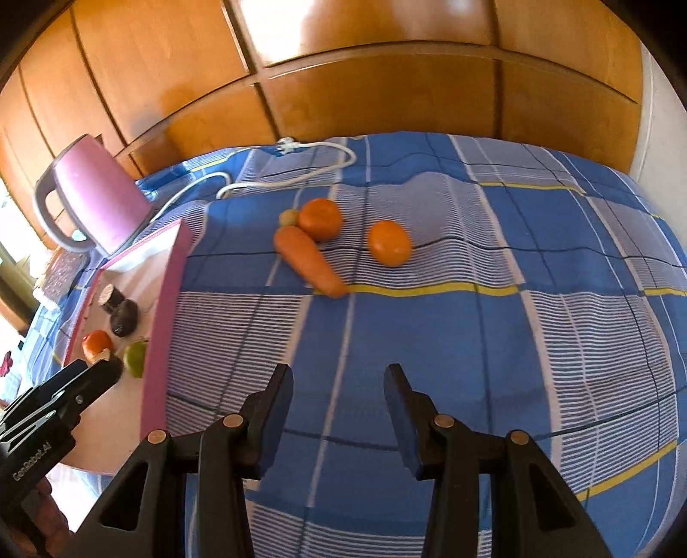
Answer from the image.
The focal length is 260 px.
- If only the left half of the picture were blacked out, would the blue checked cloth at (535, 308) be mostly blacked out too? Return JSON.
- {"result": "no"}
- Once the photo is flipped left to right, which side of the frame holds the pink kettle, left or right? Return JSON.
- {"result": "right"}
- Ignoring the half of the frame that the pink kettle is missing from, which half remains to look at, left or right? Return JSON.
- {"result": "left"}
